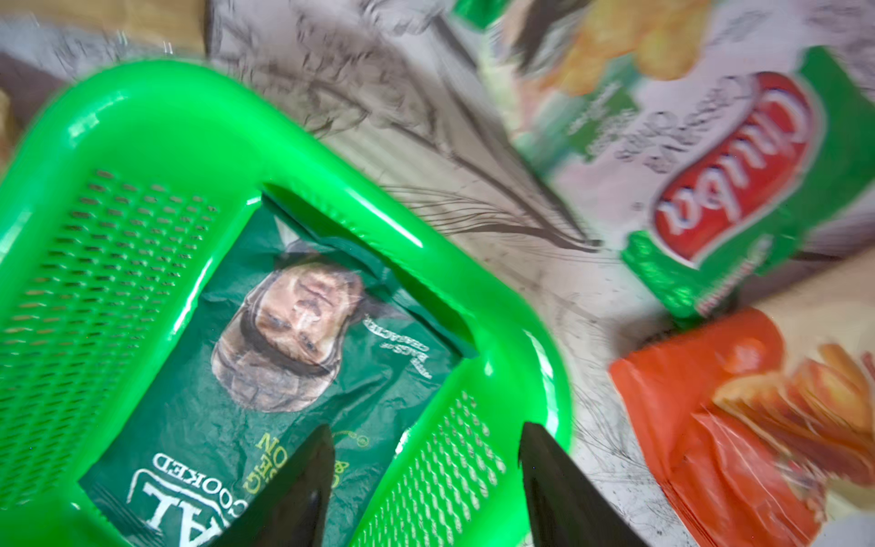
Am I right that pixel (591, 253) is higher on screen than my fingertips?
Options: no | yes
yes
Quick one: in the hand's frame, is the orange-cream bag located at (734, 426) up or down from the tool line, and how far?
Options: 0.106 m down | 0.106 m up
0.106 m down
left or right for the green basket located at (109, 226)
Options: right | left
left
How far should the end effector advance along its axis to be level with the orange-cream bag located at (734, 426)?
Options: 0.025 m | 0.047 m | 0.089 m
0.089 m
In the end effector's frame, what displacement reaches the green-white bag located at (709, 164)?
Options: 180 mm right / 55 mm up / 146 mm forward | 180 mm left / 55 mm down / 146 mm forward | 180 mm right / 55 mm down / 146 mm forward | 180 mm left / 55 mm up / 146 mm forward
180 mm right / 55 mm up / 146 mm forward
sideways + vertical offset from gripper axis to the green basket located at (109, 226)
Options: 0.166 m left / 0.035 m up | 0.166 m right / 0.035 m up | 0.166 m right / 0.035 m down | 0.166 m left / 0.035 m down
0.166 m left / 0.035 m up
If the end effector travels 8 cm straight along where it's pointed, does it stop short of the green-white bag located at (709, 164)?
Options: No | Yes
Yes
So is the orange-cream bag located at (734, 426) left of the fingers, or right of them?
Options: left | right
right
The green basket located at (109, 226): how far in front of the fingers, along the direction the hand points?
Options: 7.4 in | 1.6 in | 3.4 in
3.4 in
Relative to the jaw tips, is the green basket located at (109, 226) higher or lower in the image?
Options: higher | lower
higher
